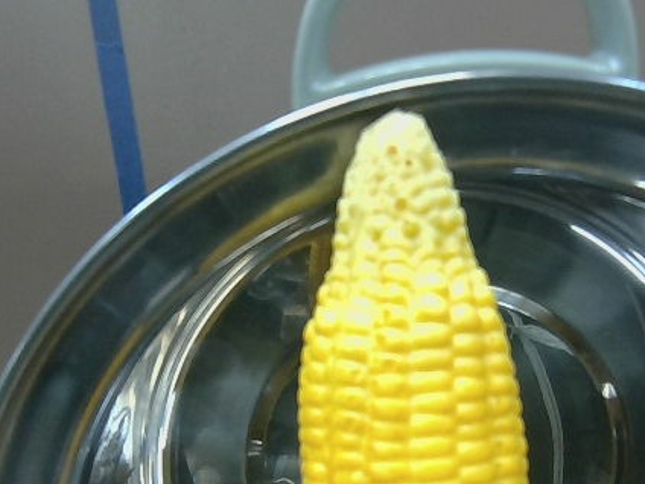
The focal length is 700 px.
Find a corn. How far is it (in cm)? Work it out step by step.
Position in the image: (413, 446)
Endpoints: (298, 416), (518, 402)
Span in the image = sqrt((518 - 298)**2 + (416 - 402)**2) = 220 px
True span ~ 4.0 cm
Distance = focal length * true span / span in the image = 700 * 4.0 / 220 = 12.7 cm
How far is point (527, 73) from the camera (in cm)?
13.0
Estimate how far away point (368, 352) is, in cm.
12.0
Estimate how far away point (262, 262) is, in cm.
18.1
